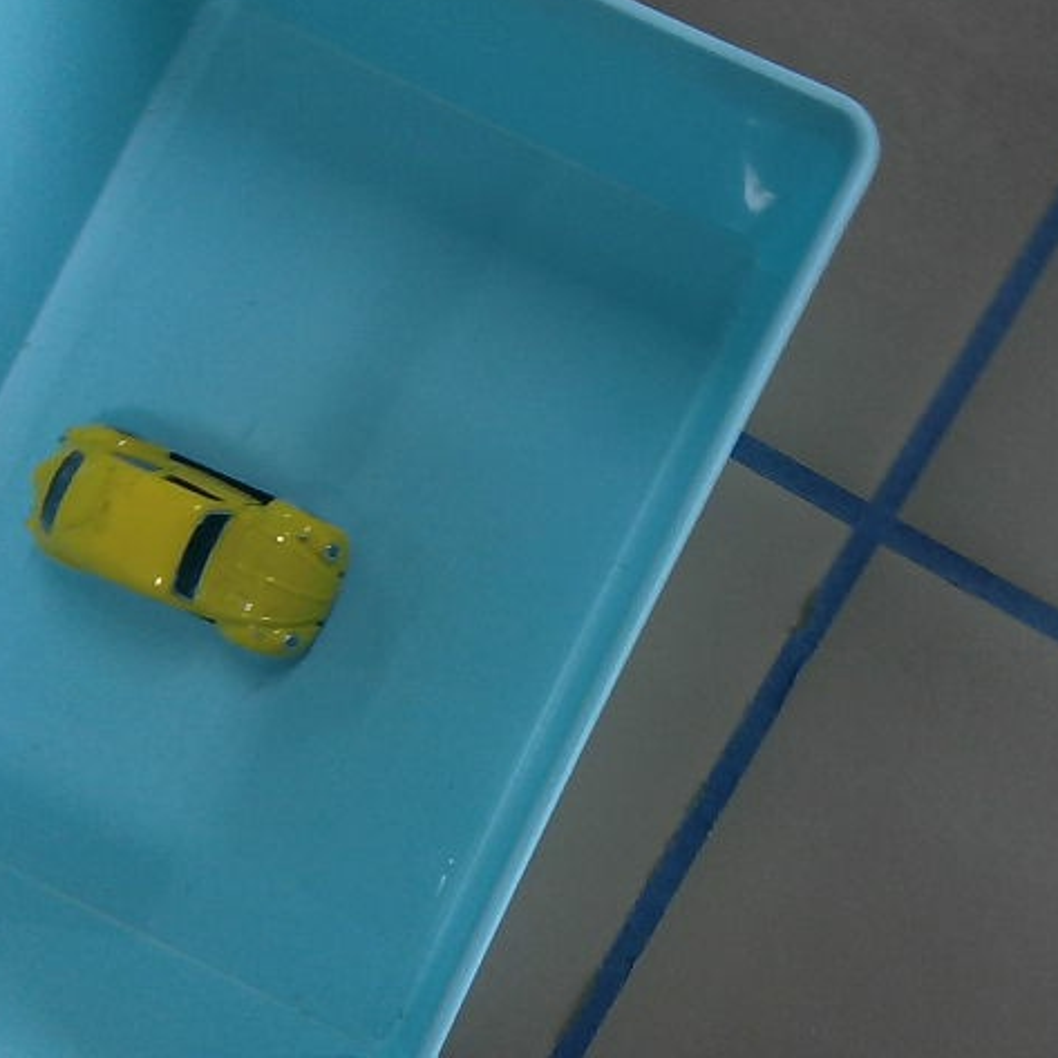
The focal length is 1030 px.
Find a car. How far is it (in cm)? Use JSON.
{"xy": [130, 511], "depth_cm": 31.9}
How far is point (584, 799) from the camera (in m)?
0.356
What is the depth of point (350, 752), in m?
0.356
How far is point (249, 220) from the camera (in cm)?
36.4
